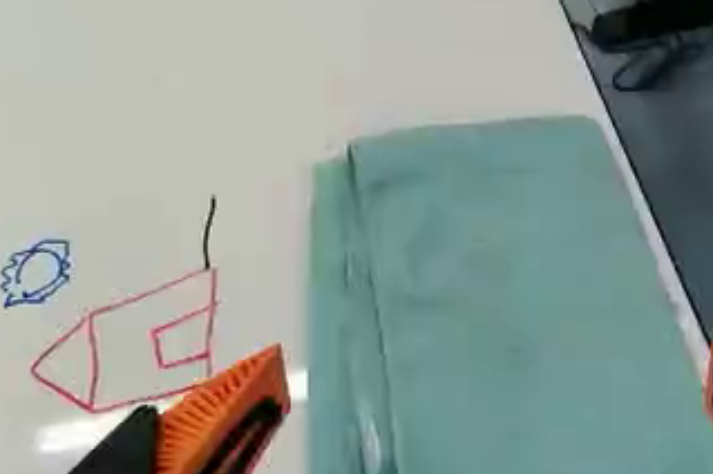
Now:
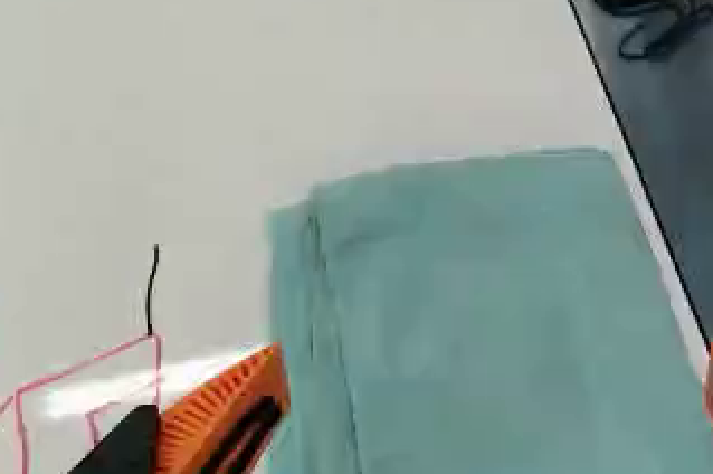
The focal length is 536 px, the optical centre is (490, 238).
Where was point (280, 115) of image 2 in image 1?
[319, 94]
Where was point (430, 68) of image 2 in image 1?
[445, 58]
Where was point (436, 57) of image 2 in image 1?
[451, 49]
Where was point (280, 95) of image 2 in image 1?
[319, 79]
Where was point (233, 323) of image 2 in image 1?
[276, 259]
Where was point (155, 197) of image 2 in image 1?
[212, 159]
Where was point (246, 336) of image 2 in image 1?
[289, 269]
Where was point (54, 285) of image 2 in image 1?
[125, 229]
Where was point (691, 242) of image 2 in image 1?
[685, 260]
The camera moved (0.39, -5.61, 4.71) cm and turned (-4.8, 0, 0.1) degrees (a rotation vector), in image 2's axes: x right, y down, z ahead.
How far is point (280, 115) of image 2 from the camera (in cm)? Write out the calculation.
Match in image 1: (319, 94)
Lens distortion: small
Without the rotation = (319, 94) rotated by (4.8, 0, -0.1) degrees = (314, 45)
Parallax in y = 45 - 115 = -70 px
Pixels from centre = 45 - 238 = -193 px
Depth = (focal length × move down - pixels from centre × move ahead) / parallax = (536 × (-5.61) - (-193) × 4.71) / (-70) = (-3006.96 - (-909.03)) / (-70) = -2097.93 / (-70) = 30.0 cm
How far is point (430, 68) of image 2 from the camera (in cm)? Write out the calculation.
Match in image 1: (445, 58)
Lens distortion: small
Without the rotation = (445, 58) rotated by (4.8, 0, -0.1) degrees = (443, 7)
Parallax in y = 7 - 68 = -61 px
Pixels from centre = 7 - 238 = -231 px
Depth = (focal length × move down - pixels from centre × move ahead) / parallax = (536 × (-5.61) - (-231) × 4.71) / (-61) = (-3006.96 - (-1088.01)) / (-61) = -1918.95 / (-61) = 31.5 cm
